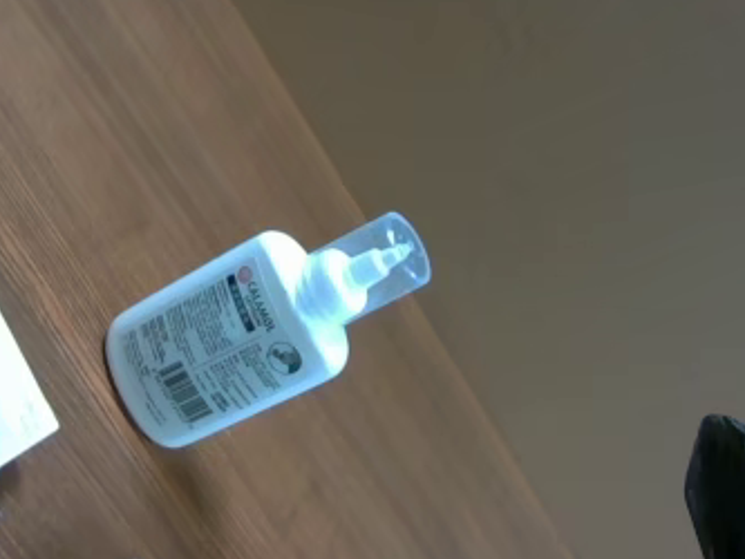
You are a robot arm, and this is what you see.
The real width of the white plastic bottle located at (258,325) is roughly 6.1 cm.
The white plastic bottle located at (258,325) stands 13.7 cm high.
